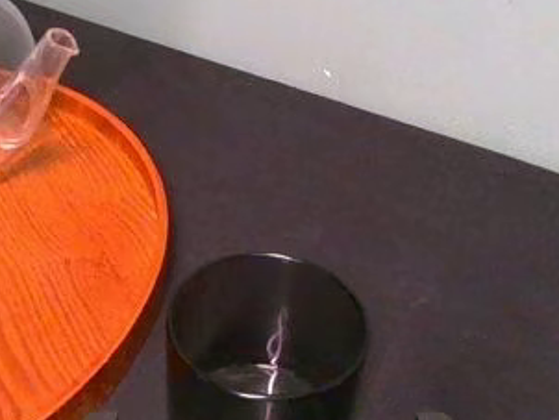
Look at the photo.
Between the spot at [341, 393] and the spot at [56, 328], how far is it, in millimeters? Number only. 135
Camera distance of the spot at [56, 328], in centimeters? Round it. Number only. 30
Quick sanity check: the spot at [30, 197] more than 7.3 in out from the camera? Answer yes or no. yes
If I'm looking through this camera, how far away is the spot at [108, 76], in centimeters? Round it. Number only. 50
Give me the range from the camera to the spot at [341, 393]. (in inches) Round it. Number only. 9
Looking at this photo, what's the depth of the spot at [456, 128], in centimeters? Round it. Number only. 48
